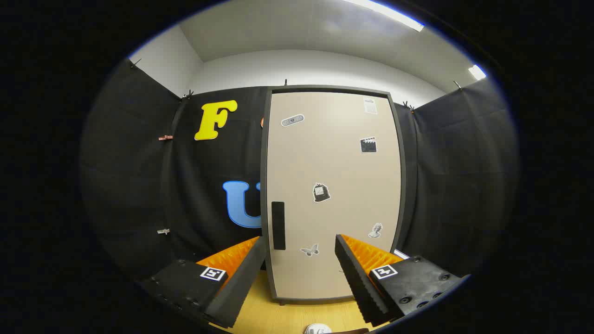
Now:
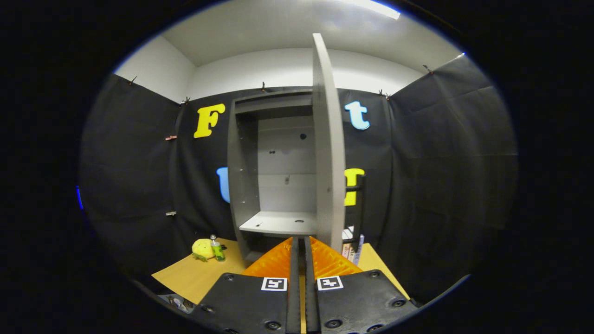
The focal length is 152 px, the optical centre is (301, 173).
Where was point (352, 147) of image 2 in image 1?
hidden
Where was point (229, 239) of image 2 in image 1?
hidden
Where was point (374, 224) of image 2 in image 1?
hidden
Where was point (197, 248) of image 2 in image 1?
hidden
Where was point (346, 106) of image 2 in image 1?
hidden
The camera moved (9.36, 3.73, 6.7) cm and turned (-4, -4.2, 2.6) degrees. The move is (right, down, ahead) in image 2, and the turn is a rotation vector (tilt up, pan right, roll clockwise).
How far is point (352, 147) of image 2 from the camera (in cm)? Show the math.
Match in image 1: hidden, so can't triangulate
Depth by eye ≈ 57.1 cm
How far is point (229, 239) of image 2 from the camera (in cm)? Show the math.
Match in image 1: hidden, so can't triangulate
Depth by eye ≈ 62.7 cm
